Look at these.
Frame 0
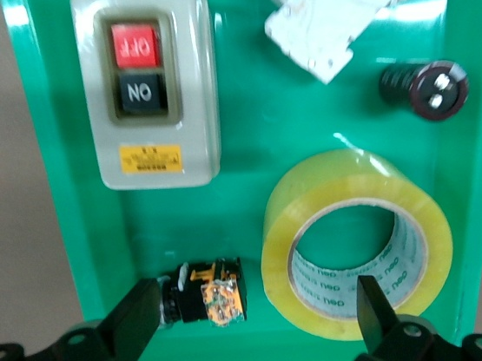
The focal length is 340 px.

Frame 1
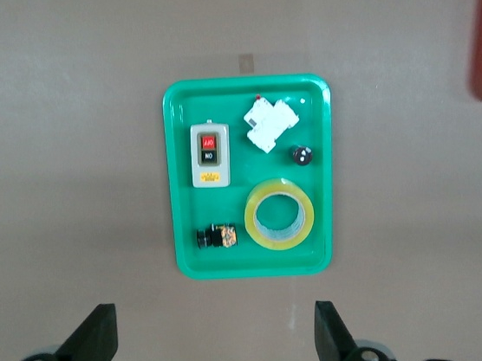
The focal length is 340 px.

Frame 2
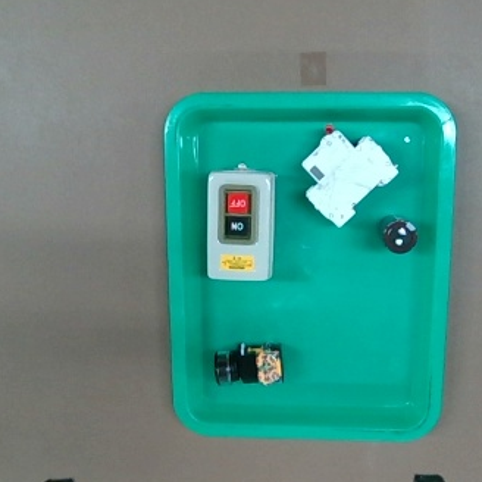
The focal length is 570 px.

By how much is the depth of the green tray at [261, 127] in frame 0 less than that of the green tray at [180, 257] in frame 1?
35.6 cm

